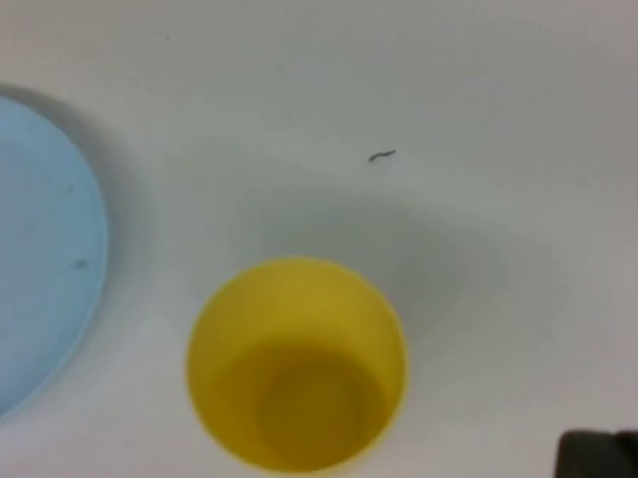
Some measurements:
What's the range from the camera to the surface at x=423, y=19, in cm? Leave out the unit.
44.2
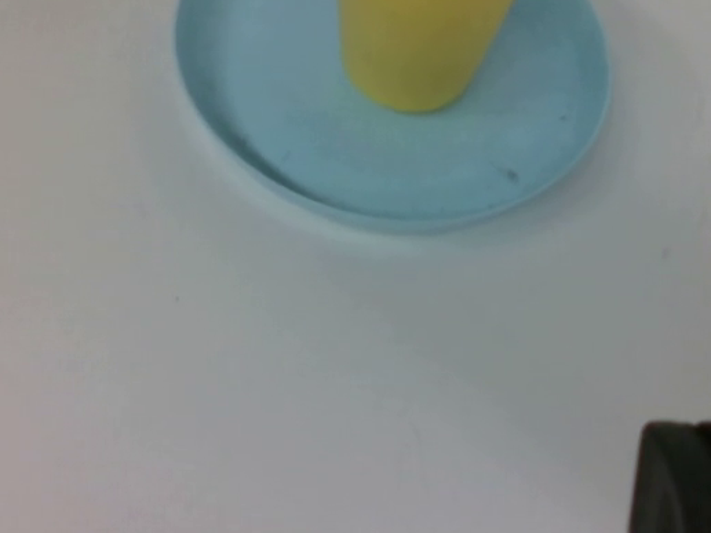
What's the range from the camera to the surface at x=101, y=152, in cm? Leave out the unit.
32.1
